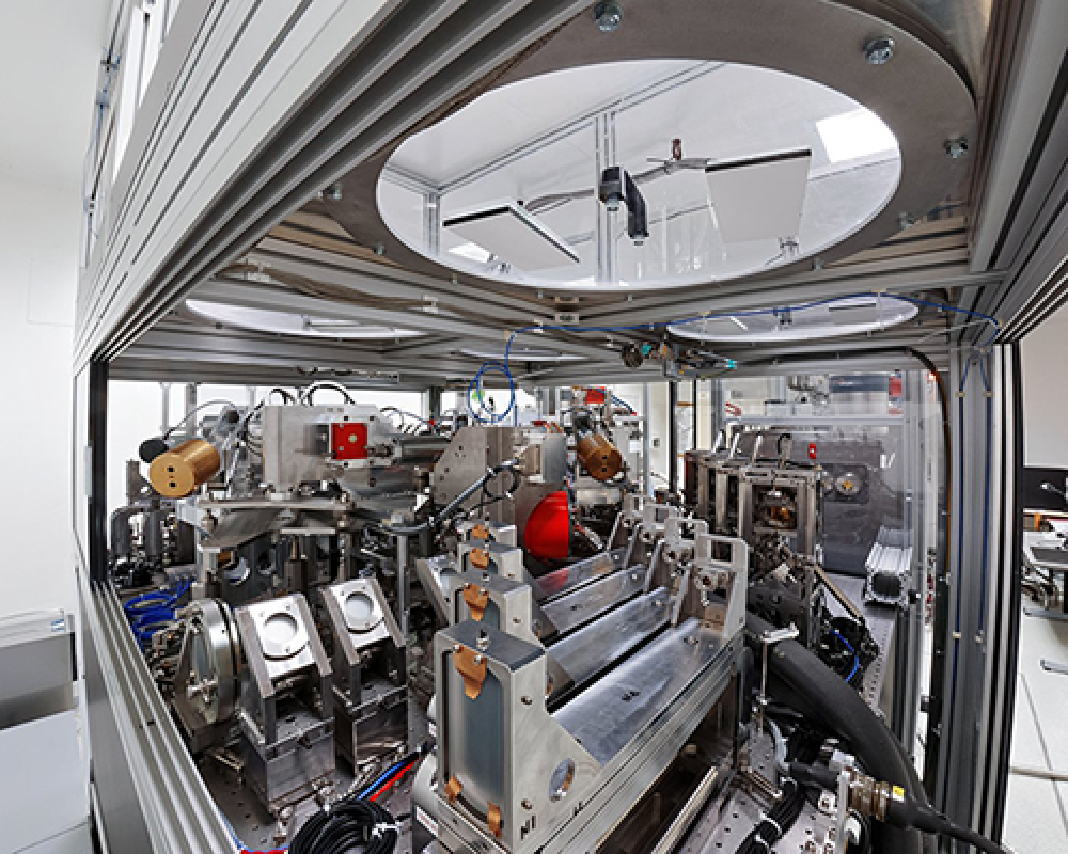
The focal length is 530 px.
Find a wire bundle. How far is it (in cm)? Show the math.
Pixel: (154, 611)
Edges: (133, 630), (189, 581)
Size in pixels = √((189 - 133)² + (630 - 581)²) = 74 px
Physical size ≈ 13.2 cm
Distance from the camera = focal length · physical size / size in pixels = 530 · 13.2 / 74 = 94.5 cm
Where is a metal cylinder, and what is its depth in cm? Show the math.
Pixel: (184, 468)
Edges: (152, 485), (216, 451)
Size in pixels = √((216 - 152)² + (485 - 451)²) = 72 px
Physical size ≈ 9.9 cm
Distance from the camera = focal length · physical size / size in pixels = 530 · 9.9 / 72 = 72.9 cm
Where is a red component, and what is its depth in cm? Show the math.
Pixel: (550, 528)
Edges: (543, 560), (558, 492)
Size in pixels = √((558 - 543)² + (560 - 492)²) = 70 px
Physical size ≈ 13.1 cm
Distance from the camera = focal length · physical size / size in pixels = 530 · 13.1 / 70 = 99.2 cm
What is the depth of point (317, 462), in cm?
76.5
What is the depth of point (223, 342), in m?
0.924
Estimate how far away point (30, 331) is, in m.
1.046
